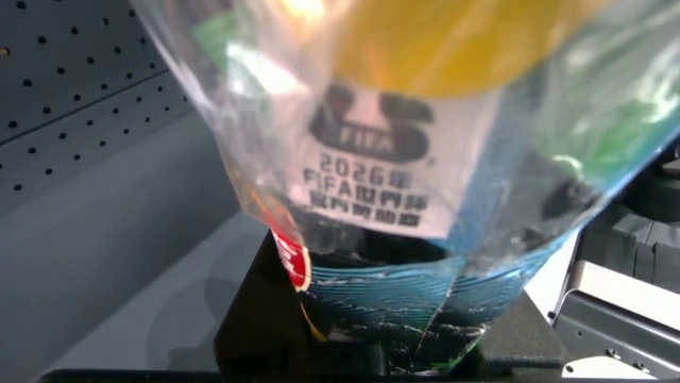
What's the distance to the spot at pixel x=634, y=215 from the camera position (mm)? 501
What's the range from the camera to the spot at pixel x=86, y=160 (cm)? 32.3
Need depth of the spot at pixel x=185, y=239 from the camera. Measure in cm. 28.1
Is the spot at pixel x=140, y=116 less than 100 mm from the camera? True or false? false
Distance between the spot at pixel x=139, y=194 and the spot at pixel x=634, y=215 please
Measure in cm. 64.0
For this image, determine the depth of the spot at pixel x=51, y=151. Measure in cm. 29.6
